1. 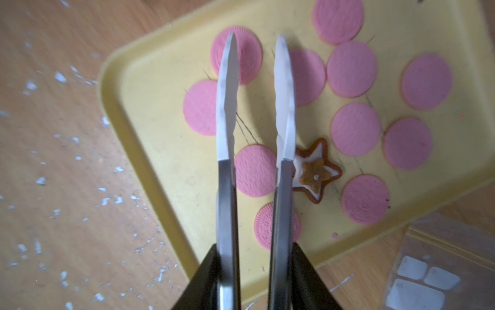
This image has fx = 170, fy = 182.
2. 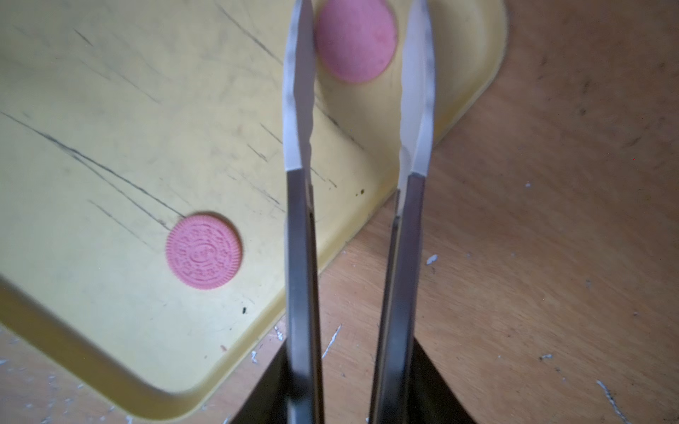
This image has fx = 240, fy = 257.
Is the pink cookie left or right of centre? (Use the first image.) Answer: right
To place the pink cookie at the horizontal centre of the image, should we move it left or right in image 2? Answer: right
